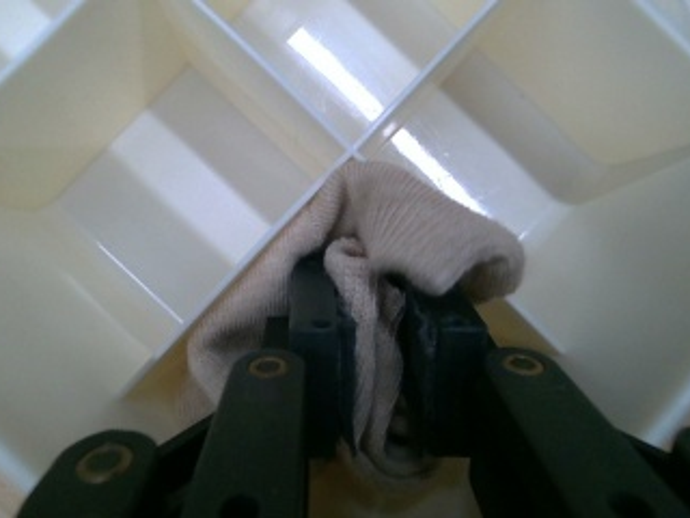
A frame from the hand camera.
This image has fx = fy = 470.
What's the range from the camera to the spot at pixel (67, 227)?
~128 millimeters
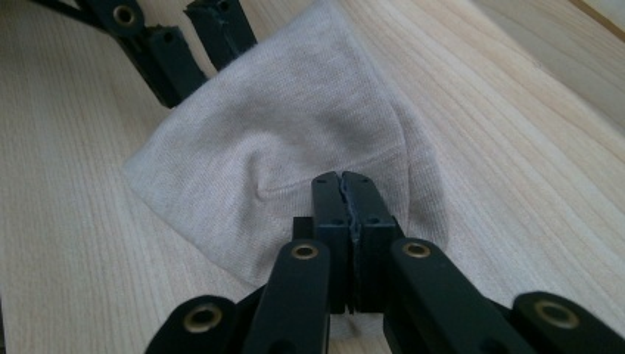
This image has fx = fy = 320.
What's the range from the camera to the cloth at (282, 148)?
~93 millimeters
